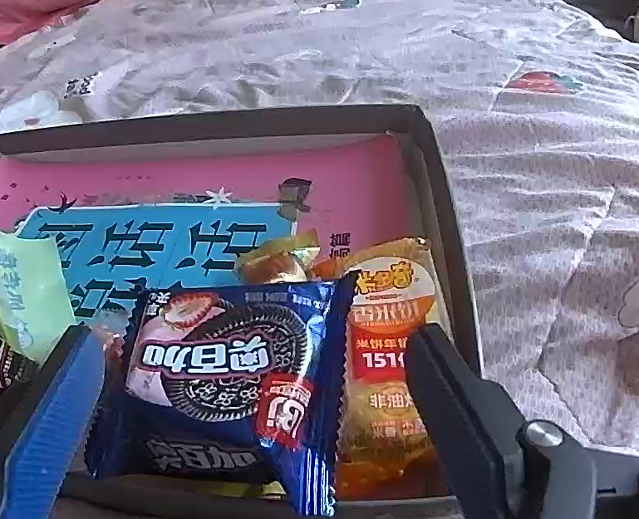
camera range to the spot at pixel 75,204	28.3 centimetres.
the spot at pixel 582,370 depth from viewpoint	19.0 centimetres.
the spot at pixel 82,149 distance from lens	31.3 centimetres.
viewer distance to the spot at pixel 68,377	8.9 centimetres.
